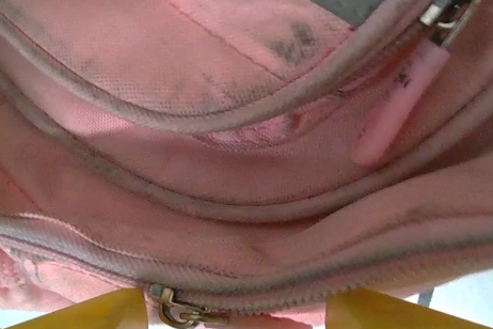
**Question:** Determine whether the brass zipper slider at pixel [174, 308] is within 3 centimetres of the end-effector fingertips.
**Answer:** Yes

